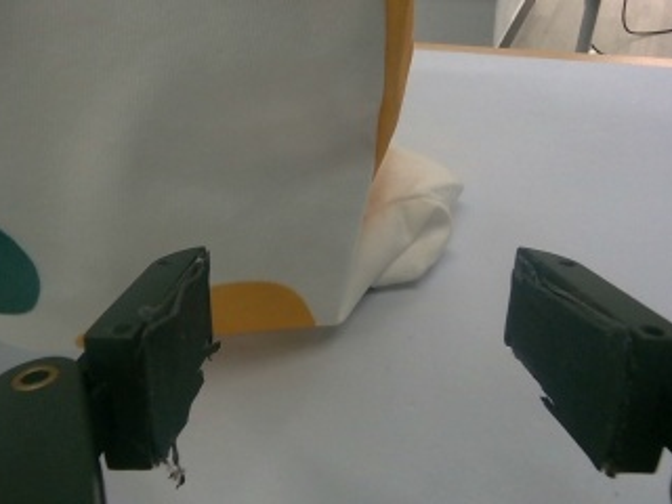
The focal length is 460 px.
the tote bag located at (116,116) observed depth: 12.8 centimeters
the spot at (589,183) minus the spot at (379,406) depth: 7.9 centimeters
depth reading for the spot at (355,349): 21.5 centimeters
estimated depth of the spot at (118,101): 12.6 centimeters
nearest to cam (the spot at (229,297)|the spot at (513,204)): The spot at (229,297)
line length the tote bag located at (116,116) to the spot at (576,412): 13.3 centimeters
